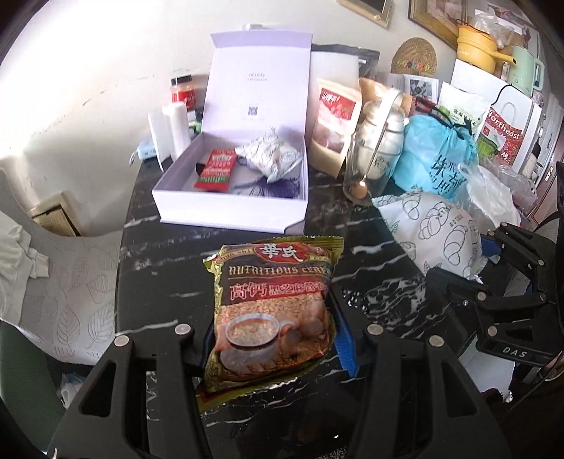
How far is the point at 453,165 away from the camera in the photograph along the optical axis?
0.301 metres

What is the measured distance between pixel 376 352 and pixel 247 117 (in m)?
0.465

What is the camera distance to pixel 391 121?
12.93 inches

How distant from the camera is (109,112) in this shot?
17.41 inches

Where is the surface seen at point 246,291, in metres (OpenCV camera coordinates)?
(-0.013, 0.026, 0.086)

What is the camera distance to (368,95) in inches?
15.86

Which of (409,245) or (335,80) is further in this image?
(335,80)

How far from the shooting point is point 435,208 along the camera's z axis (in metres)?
0.133

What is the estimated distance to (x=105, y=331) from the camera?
1.342ft

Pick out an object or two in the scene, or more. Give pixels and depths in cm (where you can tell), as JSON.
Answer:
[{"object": "grey chair", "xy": [63, 289]}, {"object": "open lilac box", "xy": [232, 187], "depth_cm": 37.6}, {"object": "brown cereal packet", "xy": [273, 307], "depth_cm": 8.0}, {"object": "black marble table", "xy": [169, 272], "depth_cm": 25.7}, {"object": "spoon", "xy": [376, 140], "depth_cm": 34.8}, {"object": "white packet", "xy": [271, 158], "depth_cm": 35.9}]

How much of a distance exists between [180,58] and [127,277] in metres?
0.591

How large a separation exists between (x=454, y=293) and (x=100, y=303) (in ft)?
2.528

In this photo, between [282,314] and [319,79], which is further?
[319,79]

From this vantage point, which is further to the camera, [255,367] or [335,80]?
[335,80]

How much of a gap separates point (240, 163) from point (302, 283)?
0.382m

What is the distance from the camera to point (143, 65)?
39.7 centimetres

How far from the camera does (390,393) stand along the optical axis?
0.043 meters

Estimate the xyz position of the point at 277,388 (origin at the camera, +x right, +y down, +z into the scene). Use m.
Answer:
(-0.002, 0.160, 0.174)
